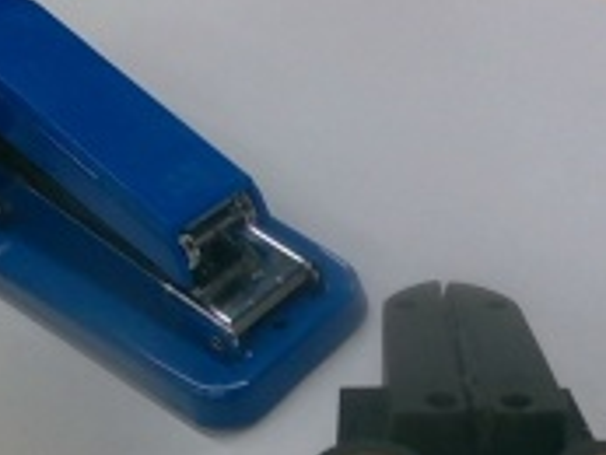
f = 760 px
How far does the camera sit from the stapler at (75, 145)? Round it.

approx. 16cm

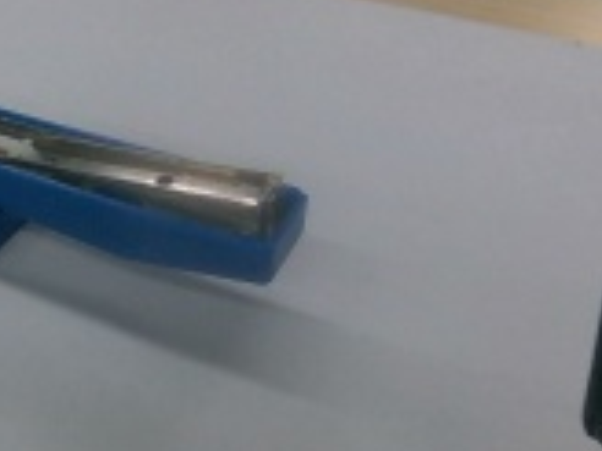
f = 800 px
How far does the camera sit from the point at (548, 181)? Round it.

approx. 26cm

